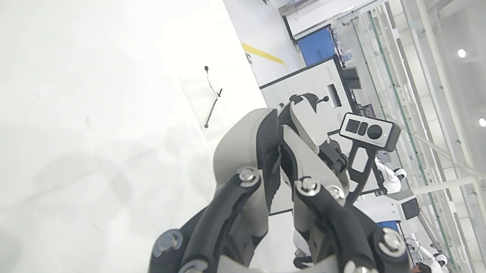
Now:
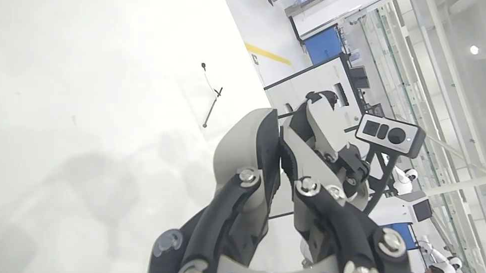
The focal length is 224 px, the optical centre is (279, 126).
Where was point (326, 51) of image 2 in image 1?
[319, 51]
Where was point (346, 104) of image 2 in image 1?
[339, 105]
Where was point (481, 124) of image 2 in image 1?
[467, 125]
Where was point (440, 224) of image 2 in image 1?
[427, 222]
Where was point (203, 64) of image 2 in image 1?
[205, 67]
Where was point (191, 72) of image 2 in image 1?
[193, 74]
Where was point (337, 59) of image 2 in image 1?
[331, 61]
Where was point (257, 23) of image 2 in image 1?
[251, 22]
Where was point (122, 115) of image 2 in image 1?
[131, 116]
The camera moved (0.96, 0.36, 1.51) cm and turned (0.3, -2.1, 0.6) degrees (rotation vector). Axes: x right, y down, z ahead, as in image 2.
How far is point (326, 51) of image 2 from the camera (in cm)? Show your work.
Match in image 1: (319, 51)
Lens distortion: small
Without the rotation = (319, 51) rotated by (-0.3, 2.1, -0.6) degrees = (327, 51)
Shift in x = 327 − 326 = 1 px, too small to triangulate
Estimated depth ≈ 447.3 cm
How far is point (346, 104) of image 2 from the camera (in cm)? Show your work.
Match in image 1: (339, 105)
Lens distortion: small
Without the rotation = (339, 105) rotated by (-0.3, 2.1, -0.6) degrees = (348, 105)
Shift in x = 348 − 346 = 2 px, too small to triangulate
Estimated depth ≈ 111.0 cm
